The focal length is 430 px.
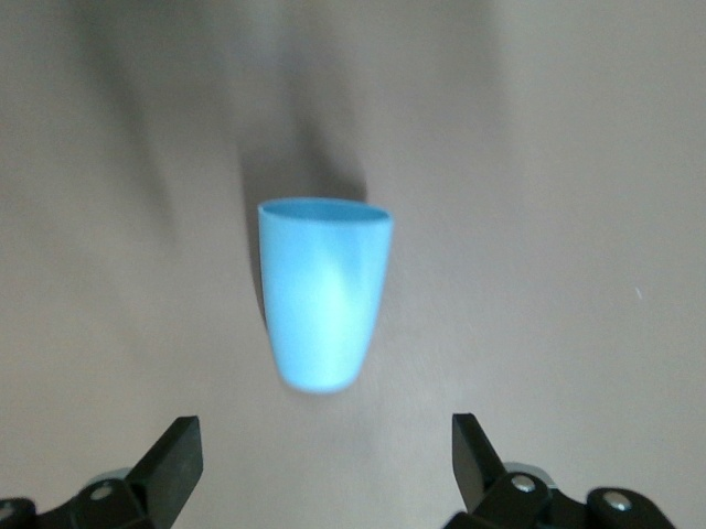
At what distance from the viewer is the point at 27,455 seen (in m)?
0.298

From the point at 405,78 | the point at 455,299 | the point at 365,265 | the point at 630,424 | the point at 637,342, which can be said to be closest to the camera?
the point at 365,265

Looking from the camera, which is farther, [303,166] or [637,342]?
[637,342]

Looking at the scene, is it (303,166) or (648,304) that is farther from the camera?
(648,304)

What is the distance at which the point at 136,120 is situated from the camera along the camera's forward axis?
0.258m

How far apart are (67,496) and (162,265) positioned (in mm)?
187

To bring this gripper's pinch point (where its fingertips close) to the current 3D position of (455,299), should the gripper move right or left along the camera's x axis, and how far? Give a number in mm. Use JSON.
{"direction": "right", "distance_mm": 82}

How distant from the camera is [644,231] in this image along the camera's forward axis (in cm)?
29.9

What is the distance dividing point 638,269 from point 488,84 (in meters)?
0.174

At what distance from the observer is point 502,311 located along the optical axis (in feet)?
1.015

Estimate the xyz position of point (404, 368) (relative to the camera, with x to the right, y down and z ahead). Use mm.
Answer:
(36, 76, 316)

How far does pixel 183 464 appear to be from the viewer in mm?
134

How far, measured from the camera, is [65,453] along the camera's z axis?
0.301 metres

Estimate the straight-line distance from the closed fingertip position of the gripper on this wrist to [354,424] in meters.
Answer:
0.171

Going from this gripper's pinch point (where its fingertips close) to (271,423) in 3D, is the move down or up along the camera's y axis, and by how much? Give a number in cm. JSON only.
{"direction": "down", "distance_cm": 5.7}

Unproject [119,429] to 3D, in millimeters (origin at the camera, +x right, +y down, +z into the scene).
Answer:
(-169, 117, 302)

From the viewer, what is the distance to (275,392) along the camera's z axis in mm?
310

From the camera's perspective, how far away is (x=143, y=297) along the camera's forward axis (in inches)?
11.20

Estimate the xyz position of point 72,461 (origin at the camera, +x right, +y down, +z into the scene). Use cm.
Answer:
(-20.3, 14.0, 30.3)

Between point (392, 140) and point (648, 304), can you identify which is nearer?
point (392, 140)

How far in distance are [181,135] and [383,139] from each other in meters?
0.125

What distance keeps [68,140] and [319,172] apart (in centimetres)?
15.3

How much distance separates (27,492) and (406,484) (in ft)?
0.912

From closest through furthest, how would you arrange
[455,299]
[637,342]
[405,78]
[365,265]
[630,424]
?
[365,265] → [405,78] → [455,299] → [637,342] → [630,424]

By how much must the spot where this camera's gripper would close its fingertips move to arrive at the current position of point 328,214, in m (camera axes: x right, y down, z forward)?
(-0.006, -0.092, 0.099)

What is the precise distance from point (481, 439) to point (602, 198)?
23.1cm

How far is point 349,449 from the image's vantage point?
32.8 centimetres
